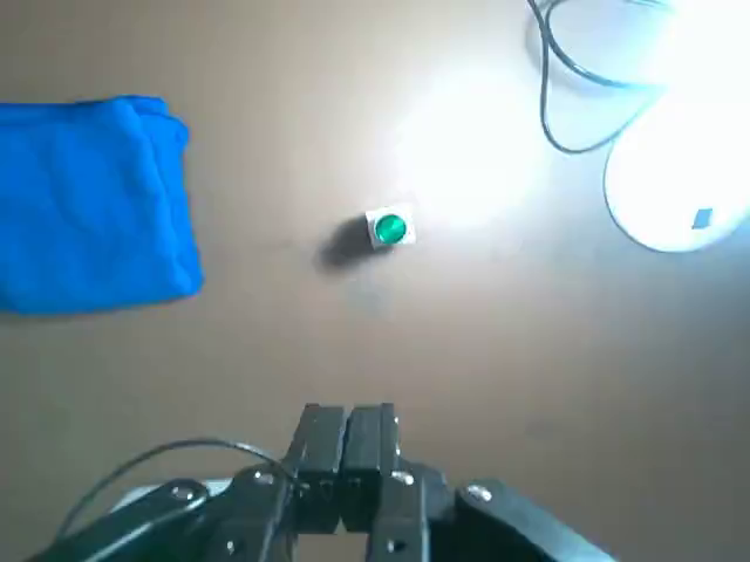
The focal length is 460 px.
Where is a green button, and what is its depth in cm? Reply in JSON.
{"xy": [391, 227], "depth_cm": 34.2}
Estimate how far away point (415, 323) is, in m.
0.440
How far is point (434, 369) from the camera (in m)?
0.450
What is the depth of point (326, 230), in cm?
42.2
